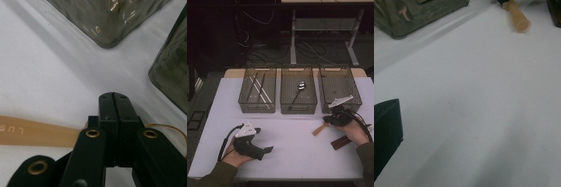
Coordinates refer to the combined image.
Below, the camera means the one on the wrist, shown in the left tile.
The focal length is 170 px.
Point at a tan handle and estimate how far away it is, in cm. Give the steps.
Position in the image: (23, 130)
Edges: (19, 145), (20, 118)
Span in pixels = √((20 − 19)² + (145 − 118)²) = 27 px
Physical span ≈ 1.6 cm
Distance from the camera = focal length × physical span ÷ span in pixels = 170 × 1.6 ÷ 27 = 10.1 cm
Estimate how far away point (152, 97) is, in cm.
11.7
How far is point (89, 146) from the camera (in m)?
0.060
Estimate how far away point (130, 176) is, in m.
0.100
